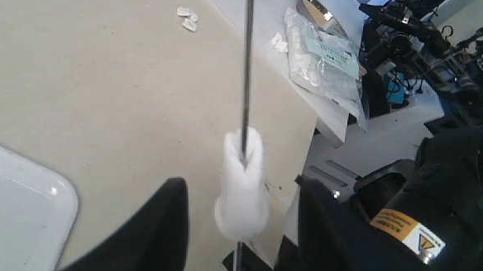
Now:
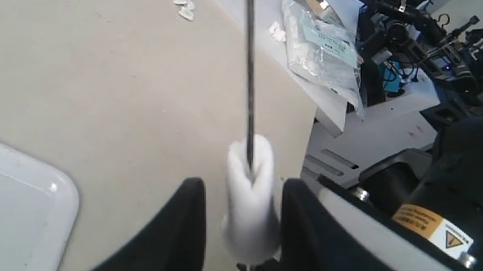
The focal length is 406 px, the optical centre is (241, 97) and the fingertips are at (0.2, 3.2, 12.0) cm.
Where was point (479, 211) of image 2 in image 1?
[452, 217]
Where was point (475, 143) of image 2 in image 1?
[452, 152]
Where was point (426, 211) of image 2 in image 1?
[402, 216]
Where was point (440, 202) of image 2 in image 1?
[416, 208]
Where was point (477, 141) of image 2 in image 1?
[454, 151]
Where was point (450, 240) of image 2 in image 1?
[423, 243]
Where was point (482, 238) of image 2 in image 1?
[454, 242]
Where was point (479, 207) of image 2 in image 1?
[453, 213]
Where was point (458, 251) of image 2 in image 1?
[429, 253]
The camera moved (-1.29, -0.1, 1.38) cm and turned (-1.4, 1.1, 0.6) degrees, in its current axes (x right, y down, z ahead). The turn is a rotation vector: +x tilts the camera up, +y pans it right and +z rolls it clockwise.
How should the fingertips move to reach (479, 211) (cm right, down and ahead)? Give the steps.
Same point in image 1: (452, 217)
Lens distortion: small
Corrected for the turn = (452, 217) rotated by (1.4, -1.1, -0.6) degrees = (442, 203)
Parallax in x = 442 - 479 = -37 px
Pixels from centre = 442 - 241 = 201 px
Depth = (focal length × move right - pixels from centre × move ahead) / parallax = (406 × (-1.29) - 201 × 1.38) / (-37) = (-523.74 - 277.38) / (-37) = -801.12 / (-37) = 21.7 cm
Right of the camera ≈ 12.6 cm
Down from the camera ≈ 6.0 cm
From the fingertips = (right, down, depth) - fingertips = (12.6, 6.0, 21.7) - (0.2, 3.2, 12.0) = (12.4, 2.8, 9.7) cm
Between the fingers? no
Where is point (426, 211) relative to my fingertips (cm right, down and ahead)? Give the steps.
Same point in image 1: (402, 216)
Lens distortion: small
Corrected for the turn = (402, 216) rotated by (1.4, -1.1, -0.6) degrees = (393, 203)
Parallax in x = 393 - 426 = -33 px
Pixels from centre = 393 - 241 = 152 px
Depth = (focal length × move right - pixels from centre × move ahead) / parallax = (406 × (-1.29) - 152 × 1.38) / (-33) = (-523.74 - 209.76) / (-33) = -733.5 / (-33) = 22.2 cm
Right of the camera = (x - centre x) × depth / focal length = (426 - 241) × 22.2 / 406 = 10.1 cm
Down from the camera = (y - centre y) × depth / focal length = (211 - 97) × 22.2 / 406 = 6.2 cm
From the fingertips = (right, down, depth) - fingertips = (10.1, 6.2, 22.2) - (0.2, 3.2, 12.0) = (9.9, 3.0, 10.2) cm
Between the fingers? no
